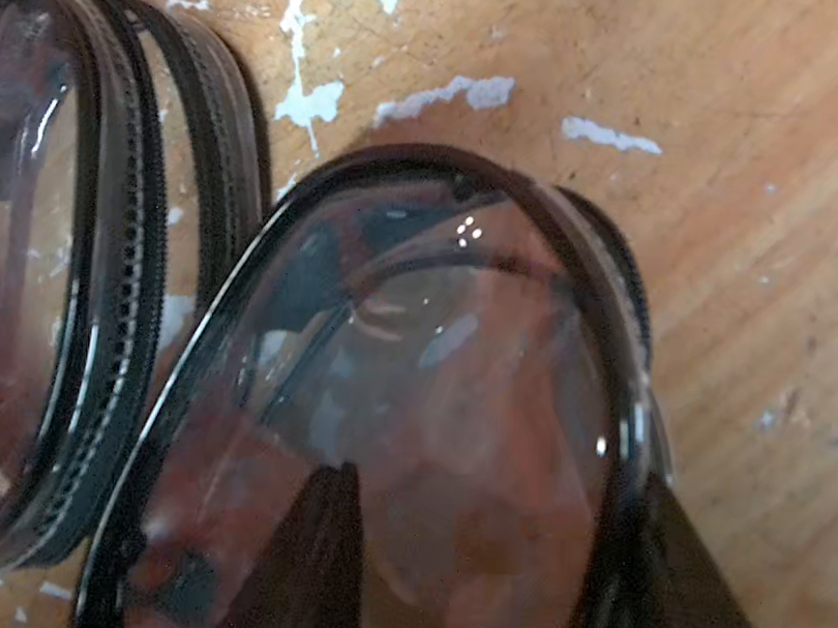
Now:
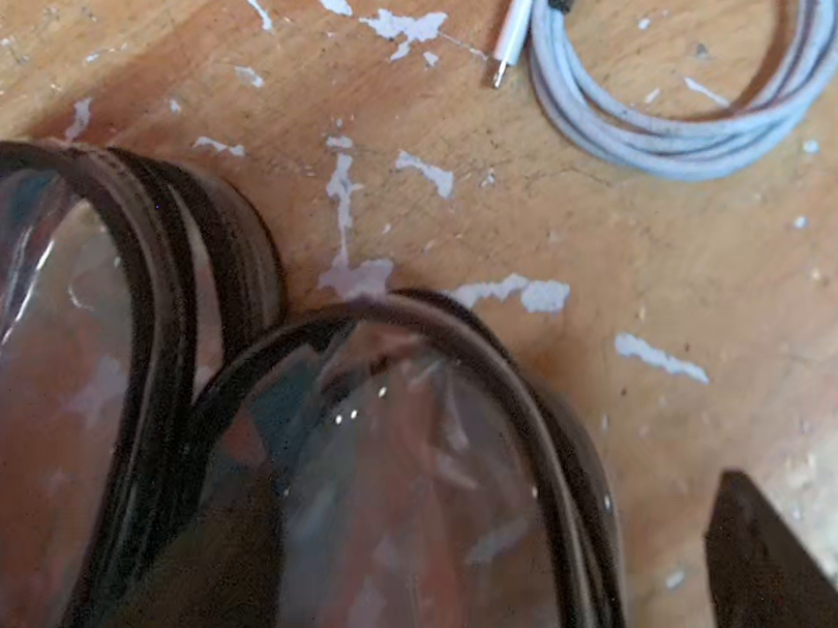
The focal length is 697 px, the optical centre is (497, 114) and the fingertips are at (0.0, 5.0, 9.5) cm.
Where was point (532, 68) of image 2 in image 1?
out of view
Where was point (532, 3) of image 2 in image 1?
out of view
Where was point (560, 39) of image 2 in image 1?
out of view
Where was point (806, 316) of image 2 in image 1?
[766, 68]
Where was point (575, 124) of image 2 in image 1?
out of view
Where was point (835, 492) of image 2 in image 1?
[807, 251]
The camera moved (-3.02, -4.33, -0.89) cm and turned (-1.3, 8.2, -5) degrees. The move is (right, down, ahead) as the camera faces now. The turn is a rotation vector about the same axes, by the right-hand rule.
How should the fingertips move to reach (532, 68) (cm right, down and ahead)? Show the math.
Same point in image 1: out of view, so can't triangulate
Depth ≈ 15.1 cm
Right of the camera = (x - centre x) * depth / focal length = (532 - 497) * 15.1 / 697 = 0.8 cm
Down from the camera = (y - centre y) * depth / focal length = (68 - 114) * 15.1 / 697 = -1.0 cm
Offset = (right, down, depth) - fingertips = (0.8, -1.0, 15.1) - (0.0, 5.0, 9.5) = (0.8, -6.0, 5.6) cm
Between the fingers? no
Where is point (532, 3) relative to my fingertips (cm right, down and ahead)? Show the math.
Same point in image 1: out of view, so can't triangulate
Depth ≈ 14.9 cm
Right of the camera ≈ 0.7 cm
Down from the camera ≈ -2.2 cm
Offset = (right, down, depth) - fingertips = (0.7, -2.2, 14.9) - (0.0, 5.0, 9.5) = (0.7, -7.2, 5.4) cm
Between the fingers? no
